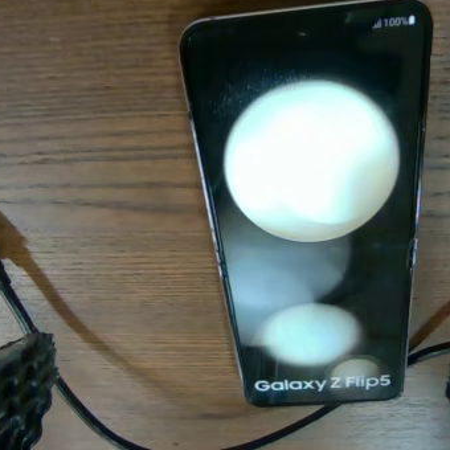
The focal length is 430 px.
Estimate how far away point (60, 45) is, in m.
0.129
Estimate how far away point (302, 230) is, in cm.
14.9
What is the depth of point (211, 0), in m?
0.123
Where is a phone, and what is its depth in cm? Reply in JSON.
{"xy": [306, 77], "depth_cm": 12.3}
